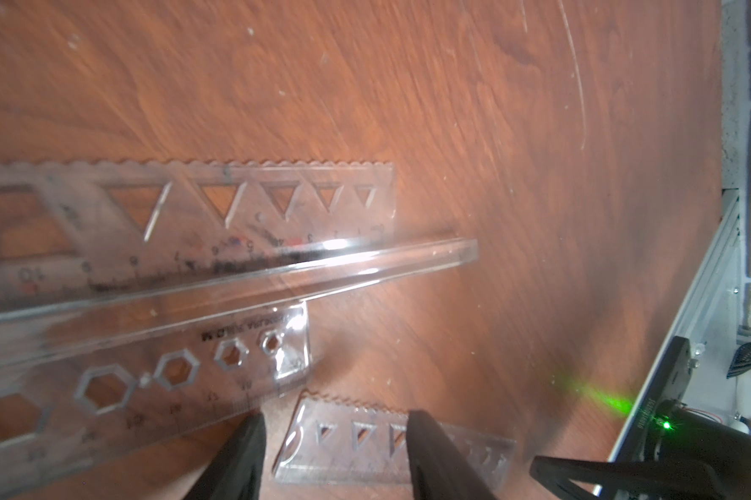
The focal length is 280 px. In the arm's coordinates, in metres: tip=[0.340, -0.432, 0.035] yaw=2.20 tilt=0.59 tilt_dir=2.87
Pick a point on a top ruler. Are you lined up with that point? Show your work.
Top ruler: at (53, 233)
Spot straight below the gripper: (321, 393)
Error right in the picture ≈ -0.071 m
Error up in the picture ≈ 0.059 m
Picture right, in the arm's axes = (cos(yaw), sin(yaw)) = (cos(2.20), sin(2.20)) = (-0.589, 0.808)
Picture up, in the arm's axes = (-sin(yaw), cos(yaw)) = (-0.808, -0.589)
Move = error right × picture right + error up × picture up = -0.071 × (-0.589, 0.808) + 0.059 × (-0.808, -0.589) = (-0.006, -0.092) m
Goal = tip + move = (0.340, -0.432) + (-0.006, -0.092) = (0.334, -0.524) m
Distance to move = √((-0.006)² + (-0.092)²) = 0.092 m
Lined up (within 0.02 m)? 0.092 ≥ 0.02, so no
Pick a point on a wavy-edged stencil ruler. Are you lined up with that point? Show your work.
Wavy-edged stencil ruler: at (346, 440)
Spot straight below the gripper: (321, 393)
Error right in the picture ≈ 0.012 m
Error up in the picture ≈ -0.023 m
Picture right, in the arm's axes = (cos(yaw), sin(yaw)) = (cos(2.20), sin(2.20)) = (-0.589, 0.808)
Picture up, in the arm's axes = (-sin(yaw), cos(yaw)) = (-0.808, -0.589)
Move = error right × picture right + error up × picture up = 0.012 × (-0.589, 0.808) + (-0.023) × (-0.808, -0.589) = (0.012, 0.023) m
Goal = tip + move = (0.340, -0.432) + (0.012, 0.023) = (0.352, -0.409) m
Distance to move = √(0.012² + 0.023²) = 0.026 m
Lined up (within 0.02 m)? 0.026 ≥ 0.02, so no
